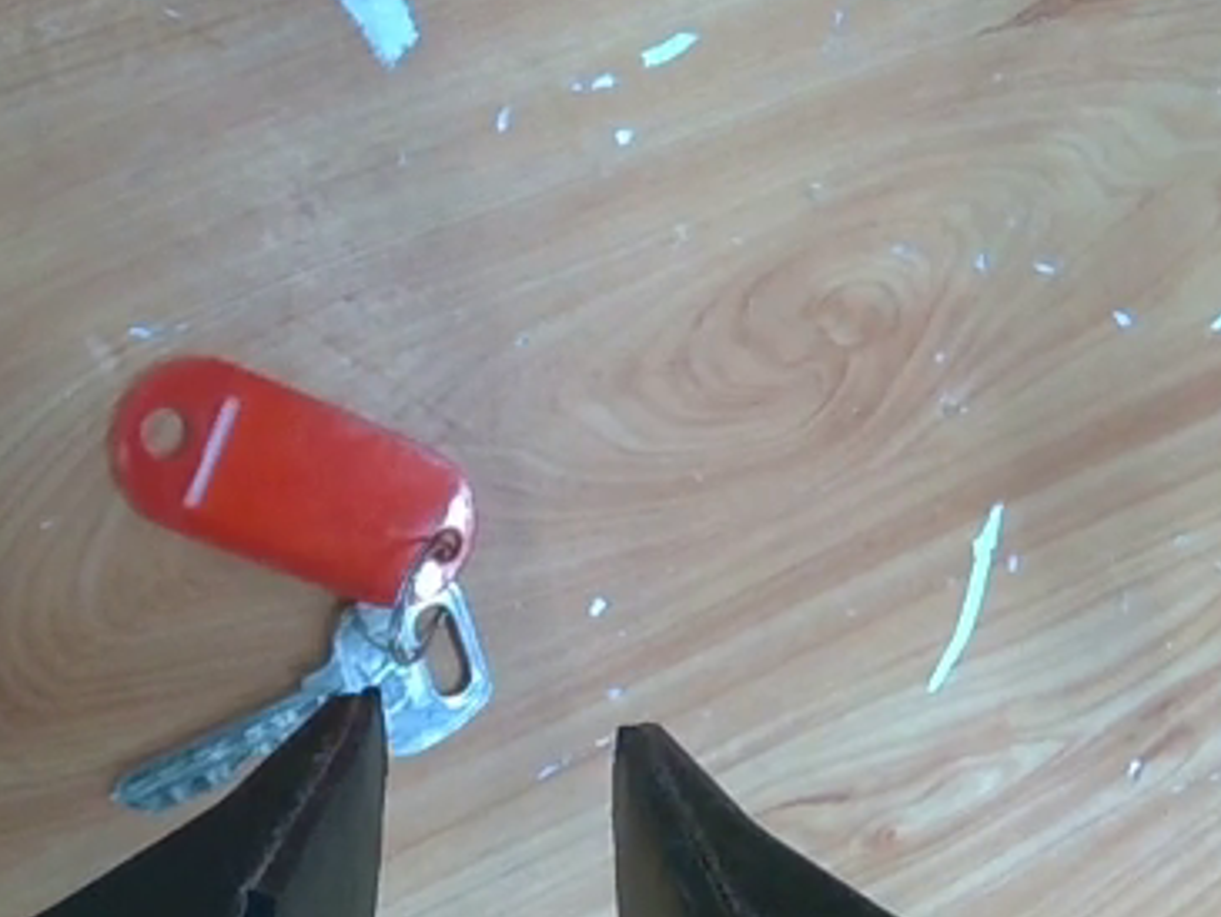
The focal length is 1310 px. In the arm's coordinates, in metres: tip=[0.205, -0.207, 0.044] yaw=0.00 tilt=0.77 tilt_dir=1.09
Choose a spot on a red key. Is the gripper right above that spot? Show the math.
Red key: pixel (225, 453)
Where the gripper would land: (391, 660)
Gap right in the image ≈ -0.022 m
Gap up in the image ≈ 0.029 m
Image right, in the arm's axes = (cos(yaw), sin(yaw)) = (cos(0.00), sin(0.00)) = (1.000, 0.000)
Image up, in the arm's axes = (-sin(yaw), cos(yaw)) = (0.000, 1.000)
Move = gap right · image right + gap up · image up = -0.022 · (1.000, 0.000) + 0.029 · (0.000, 1.000) = (-0.022, 0.029) m
New position = tip + move = (0.205, -0.207) + (-0.022, 0.029) = (0.183, -0.178) m
Length of the move = √((-0.022)² + 0.029²) = 0.036 m
Lined up (within 0.02 m)? 0.036 ≥ 0.02, so no
